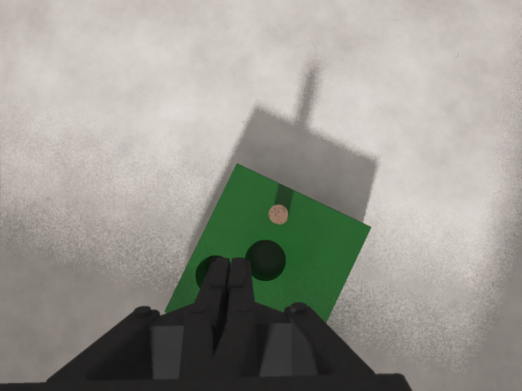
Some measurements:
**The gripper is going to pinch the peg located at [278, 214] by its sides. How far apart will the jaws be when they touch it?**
Approx. 0.013 m.

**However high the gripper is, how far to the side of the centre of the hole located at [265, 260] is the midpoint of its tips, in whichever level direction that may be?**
Approx. 0.007 m.

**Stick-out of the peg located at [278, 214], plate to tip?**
Approx. 0.051 m.

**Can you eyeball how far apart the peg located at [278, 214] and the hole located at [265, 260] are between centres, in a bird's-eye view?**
Approx. 0.037 m.

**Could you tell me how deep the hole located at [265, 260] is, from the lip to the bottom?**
Approx. 0.035 m.

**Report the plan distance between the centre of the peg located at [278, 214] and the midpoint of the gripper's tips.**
Approx. 0.033 m.

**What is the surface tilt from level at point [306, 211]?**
Approx. 0°.

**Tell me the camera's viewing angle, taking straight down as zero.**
Approx. 6°.

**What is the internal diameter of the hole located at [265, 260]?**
Approx. 0.033 m.

